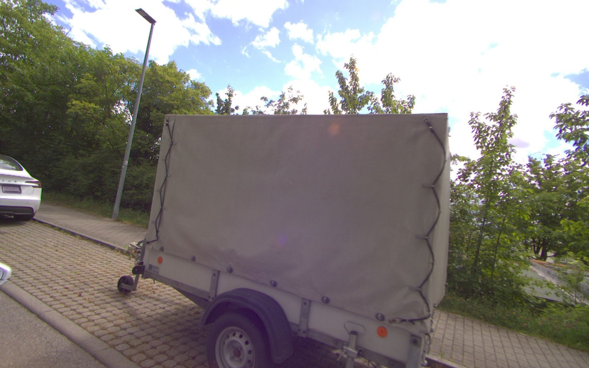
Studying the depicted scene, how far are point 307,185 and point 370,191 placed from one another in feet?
1.49

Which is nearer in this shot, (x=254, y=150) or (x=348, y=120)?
(x=348, y=120)

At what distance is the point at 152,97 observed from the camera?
1171 cm

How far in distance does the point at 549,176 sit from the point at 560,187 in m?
4.41

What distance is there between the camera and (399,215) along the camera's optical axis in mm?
1870

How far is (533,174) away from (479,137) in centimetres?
3357

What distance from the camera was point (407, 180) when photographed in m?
1.91

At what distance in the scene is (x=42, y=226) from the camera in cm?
689

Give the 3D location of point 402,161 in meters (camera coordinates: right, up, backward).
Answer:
(0.67, 0.18, -1.90)

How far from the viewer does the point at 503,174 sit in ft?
20.9

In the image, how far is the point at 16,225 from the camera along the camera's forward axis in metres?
6.62

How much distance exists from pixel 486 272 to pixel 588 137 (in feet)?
9.76

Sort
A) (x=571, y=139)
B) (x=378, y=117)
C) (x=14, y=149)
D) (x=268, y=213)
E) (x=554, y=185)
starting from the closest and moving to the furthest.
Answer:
(x=378, y=117) < (x=268, y=213) < (x=571, y=139) < (x=14, y=149) < (x=554, y=185)

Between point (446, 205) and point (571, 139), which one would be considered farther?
point (571, 139)

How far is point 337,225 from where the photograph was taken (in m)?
2.04

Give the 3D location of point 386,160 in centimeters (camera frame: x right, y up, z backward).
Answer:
(58, 20, -195)

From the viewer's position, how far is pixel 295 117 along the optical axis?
229 centimetres

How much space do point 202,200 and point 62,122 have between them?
1416 cm

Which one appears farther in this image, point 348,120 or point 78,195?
point 78,195

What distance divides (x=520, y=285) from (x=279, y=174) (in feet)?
19.4

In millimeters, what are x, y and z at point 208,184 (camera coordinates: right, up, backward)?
(-764, 63, -2649)

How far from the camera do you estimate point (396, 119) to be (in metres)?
1.96

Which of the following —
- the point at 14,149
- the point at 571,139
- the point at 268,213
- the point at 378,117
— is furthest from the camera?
the point at 14,149
